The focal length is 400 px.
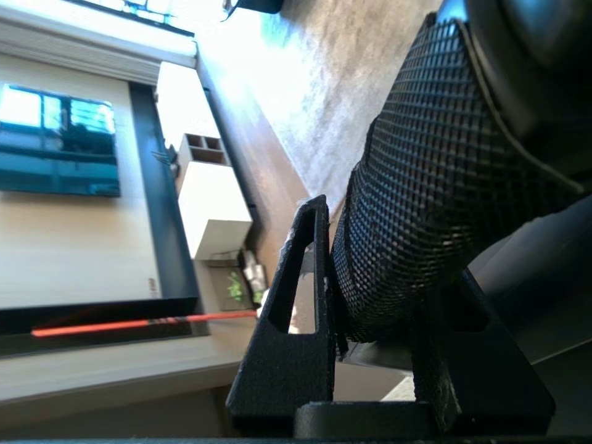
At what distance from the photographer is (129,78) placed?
4.33m

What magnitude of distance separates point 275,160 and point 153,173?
1289 millimetres

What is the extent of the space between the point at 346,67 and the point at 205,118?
6.388ft

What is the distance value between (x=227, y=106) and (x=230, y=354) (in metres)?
2.27

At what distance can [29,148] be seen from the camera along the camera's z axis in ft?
10.34

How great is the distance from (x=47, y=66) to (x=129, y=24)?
90.8 cm

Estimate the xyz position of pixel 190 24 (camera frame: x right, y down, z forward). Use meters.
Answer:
(-1.215, -2.304, 4.750)

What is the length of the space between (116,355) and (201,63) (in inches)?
134.63

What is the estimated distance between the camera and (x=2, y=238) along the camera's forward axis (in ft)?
8.41

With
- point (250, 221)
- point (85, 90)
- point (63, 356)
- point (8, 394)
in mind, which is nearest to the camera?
point (8, 394)

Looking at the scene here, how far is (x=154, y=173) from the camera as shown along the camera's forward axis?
11.550 ft

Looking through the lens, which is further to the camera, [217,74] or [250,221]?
[217,74]

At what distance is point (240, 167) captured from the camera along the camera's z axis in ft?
11.09

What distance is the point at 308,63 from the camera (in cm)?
248.7

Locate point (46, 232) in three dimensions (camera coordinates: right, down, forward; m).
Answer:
(-1.615, 0.067, 2.704)

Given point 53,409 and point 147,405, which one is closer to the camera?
point 53,409

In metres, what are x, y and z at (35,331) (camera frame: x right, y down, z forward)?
(-1.402, 0.592, 2.242)

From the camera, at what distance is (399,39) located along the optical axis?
1783 mm

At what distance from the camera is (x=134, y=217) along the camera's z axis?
120.86 inches

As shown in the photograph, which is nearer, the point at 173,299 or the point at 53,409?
the point at 53,409

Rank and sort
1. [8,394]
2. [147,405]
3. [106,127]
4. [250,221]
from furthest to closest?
[106,127]
[250,221]
[147,405]
[8,394]

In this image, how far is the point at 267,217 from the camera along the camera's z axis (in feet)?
9.40

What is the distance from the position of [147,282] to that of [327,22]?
1975mm
